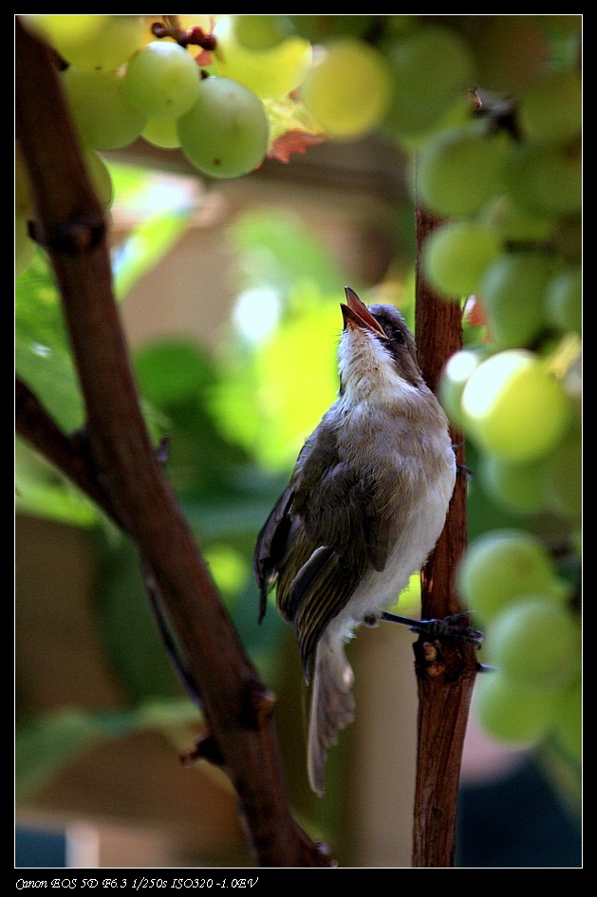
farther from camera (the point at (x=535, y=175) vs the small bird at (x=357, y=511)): The small bird at (x=357, y=511)
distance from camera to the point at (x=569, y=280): 0.248 metres
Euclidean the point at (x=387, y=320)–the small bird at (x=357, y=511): 0.064 metres
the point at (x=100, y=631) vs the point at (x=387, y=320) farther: The point at (x=100, y=631)
